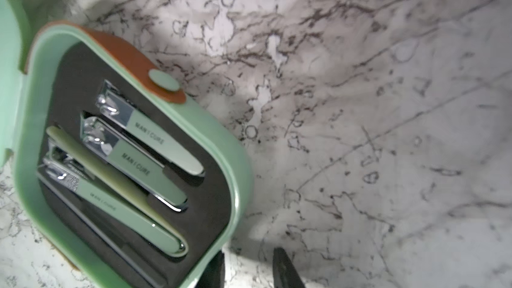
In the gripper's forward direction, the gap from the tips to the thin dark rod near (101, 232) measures 0.5 inches.
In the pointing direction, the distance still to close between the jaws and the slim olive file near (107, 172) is 0.6 inches.
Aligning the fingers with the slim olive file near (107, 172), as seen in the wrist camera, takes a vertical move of 1.4 inches up.
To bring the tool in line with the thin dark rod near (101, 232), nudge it left.
